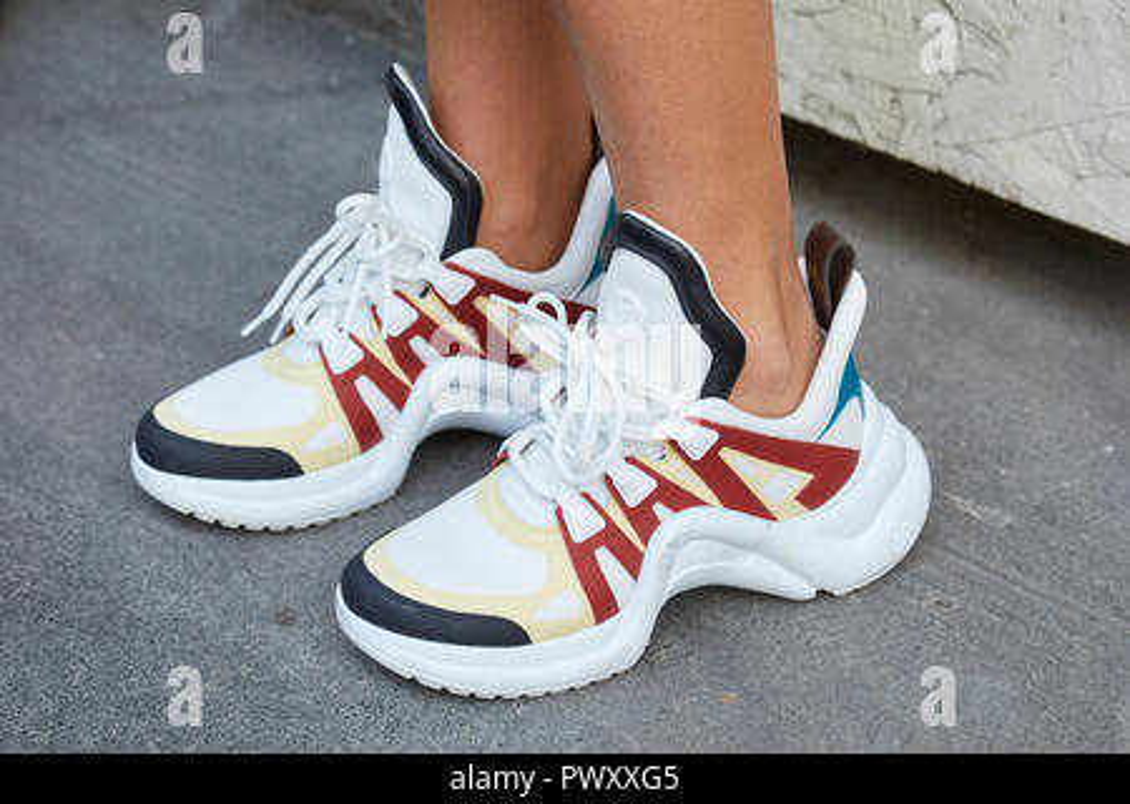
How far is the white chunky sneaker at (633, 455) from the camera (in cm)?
116.2
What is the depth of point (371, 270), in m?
1.245
